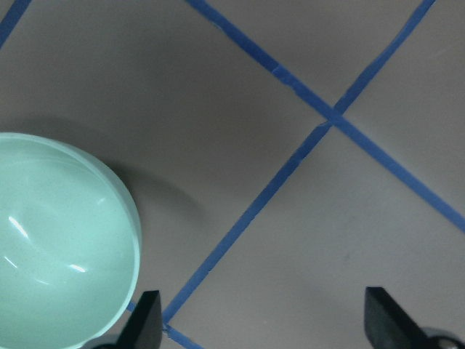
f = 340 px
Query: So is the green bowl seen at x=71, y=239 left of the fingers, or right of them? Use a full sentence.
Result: To grasp the green bowl seen at x=71, y=239, the jaws have to slide left.
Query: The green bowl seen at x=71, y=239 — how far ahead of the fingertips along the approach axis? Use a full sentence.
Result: The gripper's remaining advance to be level with the green bowl seen at x=71, y=239 is 4.0 inches.
